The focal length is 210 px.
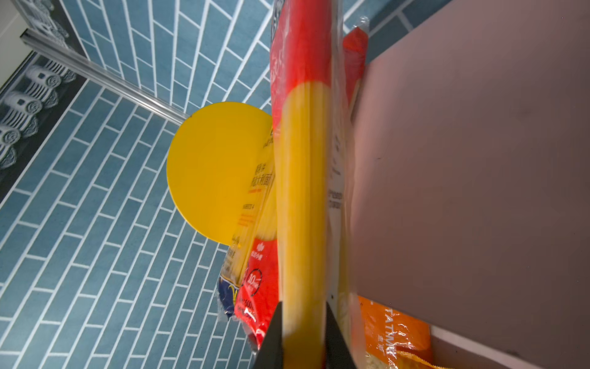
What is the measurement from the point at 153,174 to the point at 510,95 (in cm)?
75.7

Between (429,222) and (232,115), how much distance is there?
283mm

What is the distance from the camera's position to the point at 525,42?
0.341ft

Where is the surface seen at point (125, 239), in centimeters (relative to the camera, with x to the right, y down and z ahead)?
(-48.5, 12.1, 57.7)

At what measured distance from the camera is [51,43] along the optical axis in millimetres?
508

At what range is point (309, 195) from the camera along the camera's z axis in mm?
62

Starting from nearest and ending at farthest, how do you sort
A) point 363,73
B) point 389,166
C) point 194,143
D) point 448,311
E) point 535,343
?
point 535,343 → point 448,311 → point 389,166 → point 363,73 → point 194,143

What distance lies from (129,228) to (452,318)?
2.422 feet

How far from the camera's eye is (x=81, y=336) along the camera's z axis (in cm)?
51.5

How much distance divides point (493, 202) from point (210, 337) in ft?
2.703

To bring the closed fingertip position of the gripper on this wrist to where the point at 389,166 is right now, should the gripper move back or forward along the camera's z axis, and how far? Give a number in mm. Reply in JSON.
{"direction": "forward", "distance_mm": 48}

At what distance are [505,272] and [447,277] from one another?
0.020 metres

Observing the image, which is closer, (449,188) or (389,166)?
(449,188)

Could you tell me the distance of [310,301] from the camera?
60mm

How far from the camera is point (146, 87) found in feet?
1.923

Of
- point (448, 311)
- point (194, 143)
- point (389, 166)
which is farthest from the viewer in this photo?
point (194, 143)

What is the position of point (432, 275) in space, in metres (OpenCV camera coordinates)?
(0.063, 0.037, 0.099)

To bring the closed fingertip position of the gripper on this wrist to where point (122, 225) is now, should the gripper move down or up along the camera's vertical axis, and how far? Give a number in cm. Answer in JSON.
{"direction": "down", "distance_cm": 3.4}

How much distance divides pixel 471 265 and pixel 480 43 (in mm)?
121

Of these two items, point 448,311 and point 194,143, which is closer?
point 448,311

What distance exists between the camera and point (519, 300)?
0.074 metres

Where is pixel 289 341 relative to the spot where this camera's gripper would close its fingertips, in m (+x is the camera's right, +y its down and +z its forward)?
(-0.002, -0.010, -0.033)

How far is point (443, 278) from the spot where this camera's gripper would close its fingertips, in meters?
0.068

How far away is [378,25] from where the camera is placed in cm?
28.3

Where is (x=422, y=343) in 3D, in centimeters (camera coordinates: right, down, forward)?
(23.6, 27.2, 40.0)

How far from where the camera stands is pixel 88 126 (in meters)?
0.558
